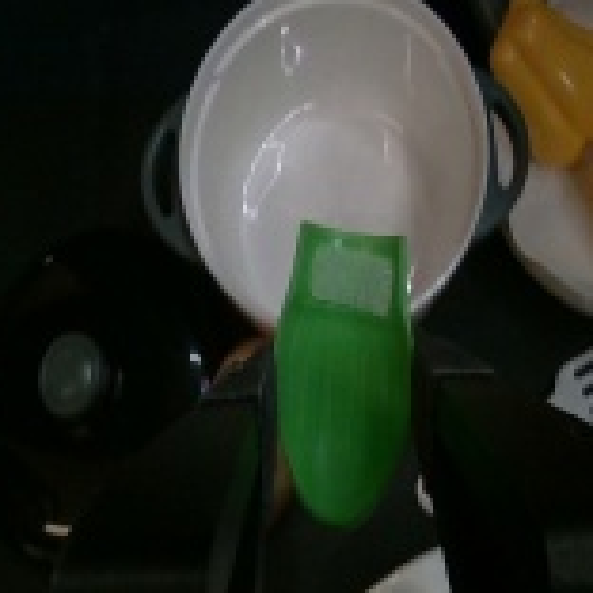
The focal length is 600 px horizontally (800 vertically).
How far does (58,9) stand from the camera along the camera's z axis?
0.328 meters

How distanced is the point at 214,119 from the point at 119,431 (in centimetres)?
10.2

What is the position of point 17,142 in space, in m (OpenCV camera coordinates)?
(-0.144, -0.060, 0.311)

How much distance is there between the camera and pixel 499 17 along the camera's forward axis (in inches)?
9.96

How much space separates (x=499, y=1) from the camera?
0.253 meters

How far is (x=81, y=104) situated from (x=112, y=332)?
11.0 cm

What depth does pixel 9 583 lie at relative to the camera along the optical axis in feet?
0.866

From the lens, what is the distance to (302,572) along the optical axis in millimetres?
245

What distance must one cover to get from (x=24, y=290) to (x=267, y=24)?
5.40 inches

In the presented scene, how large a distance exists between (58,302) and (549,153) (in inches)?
8.55

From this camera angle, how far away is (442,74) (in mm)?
230

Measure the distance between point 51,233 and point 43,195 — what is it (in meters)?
0.016

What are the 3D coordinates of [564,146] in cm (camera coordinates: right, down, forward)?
(11.5, -4.8, 25.1)

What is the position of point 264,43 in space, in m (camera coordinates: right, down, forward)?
(-0.013, -0.078, 0.245)

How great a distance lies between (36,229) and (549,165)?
244 mm

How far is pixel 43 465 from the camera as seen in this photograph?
248 mm

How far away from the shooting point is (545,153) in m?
0.254

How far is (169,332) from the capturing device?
0.251 meters
